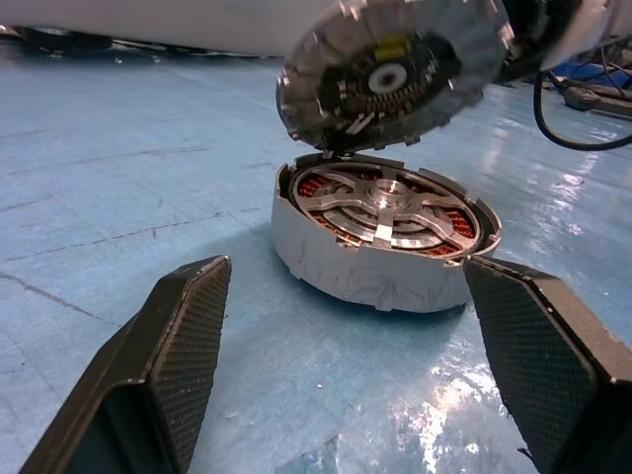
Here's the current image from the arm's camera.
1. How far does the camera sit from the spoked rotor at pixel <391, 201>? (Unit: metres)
Its depth is about 0.162 metres.
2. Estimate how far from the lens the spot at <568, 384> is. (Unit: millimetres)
It's roughly 64 millimetres from the lens.
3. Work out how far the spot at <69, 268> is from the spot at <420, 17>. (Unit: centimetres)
I get 14.9 centimetres.
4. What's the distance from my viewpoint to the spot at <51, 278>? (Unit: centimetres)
The depth is 13.5 centimetres.
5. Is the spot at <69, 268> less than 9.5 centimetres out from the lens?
No.
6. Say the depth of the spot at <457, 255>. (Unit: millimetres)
The spot at <457, 255> sits about 137 millimetres away.
